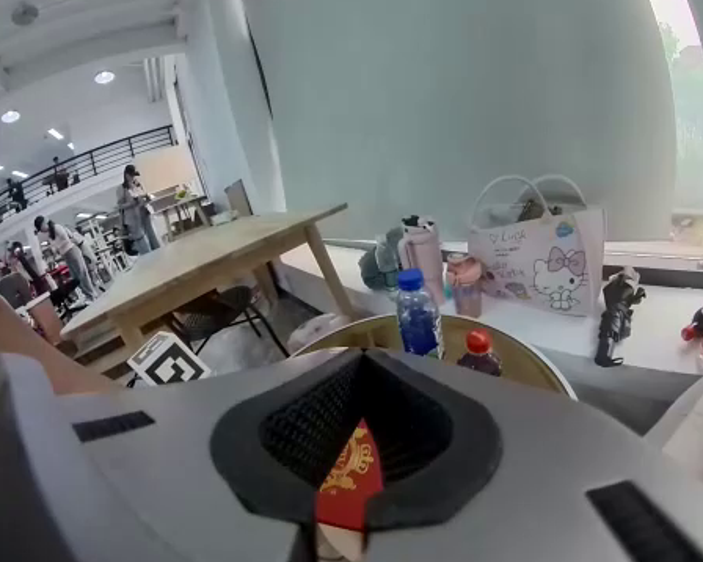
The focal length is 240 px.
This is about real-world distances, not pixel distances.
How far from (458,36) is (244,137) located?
1268 millimetres

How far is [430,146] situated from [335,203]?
64.5 cm

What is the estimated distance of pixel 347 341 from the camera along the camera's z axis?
65.8 cm

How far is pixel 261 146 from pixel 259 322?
1179 mm

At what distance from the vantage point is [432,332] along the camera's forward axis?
1.247 ft

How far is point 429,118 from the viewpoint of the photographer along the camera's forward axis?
0.60 m

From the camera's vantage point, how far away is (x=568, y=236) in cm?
41.7

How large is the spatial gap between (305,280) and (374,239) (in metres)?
0.49

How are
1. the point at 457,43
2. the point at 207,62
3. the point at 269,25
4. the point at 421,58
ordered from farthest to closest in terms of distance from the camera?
the point at 207,62 > the point at 269,25 > the point at 421,58 > the point at 457,43

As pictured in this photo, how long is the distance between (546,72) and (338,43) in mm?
757

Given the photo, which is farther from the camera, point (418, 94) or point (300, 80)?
point (300, 80)

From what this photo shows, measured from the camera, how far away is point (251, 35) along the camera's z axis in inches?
37.47

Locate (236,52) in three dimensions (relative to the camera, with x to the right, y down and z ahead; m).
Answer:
(-0.748, -1.372, 0.977)

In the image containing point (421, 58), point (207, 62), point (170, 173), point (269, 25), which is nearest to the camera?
point (421, 58)

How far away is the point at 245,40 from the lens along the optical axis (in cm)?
96.9

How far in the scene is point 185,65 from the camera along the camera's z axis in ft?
5.19

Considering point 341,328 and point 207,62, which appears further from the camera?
point 207,62

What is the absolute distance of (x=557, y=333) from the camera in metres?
0.43

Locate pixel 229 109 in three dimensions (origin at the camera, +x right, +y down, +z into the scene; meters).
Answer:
(-0.763, -1.013, 1.123)

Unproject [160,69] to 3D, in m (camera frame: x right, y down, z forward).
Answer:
(-4.385, -4.417, 3.155)

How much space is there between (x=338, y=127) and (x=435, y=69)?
20.07 inches

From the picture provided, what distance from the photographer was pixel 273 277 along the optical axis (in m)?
1.89

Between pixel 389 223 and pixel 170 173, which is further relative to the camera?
pixel 170 173
